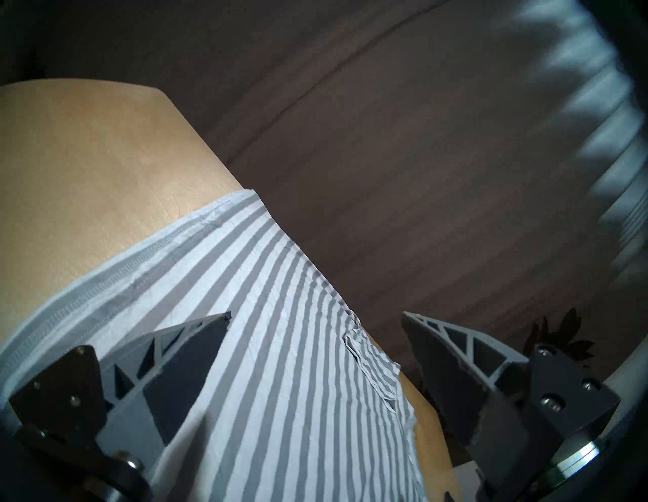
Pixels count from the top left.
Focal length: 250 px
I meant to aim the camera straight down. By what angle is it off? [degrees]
~73°

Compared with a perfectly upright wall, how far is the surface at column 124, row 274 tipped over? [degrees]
~88°

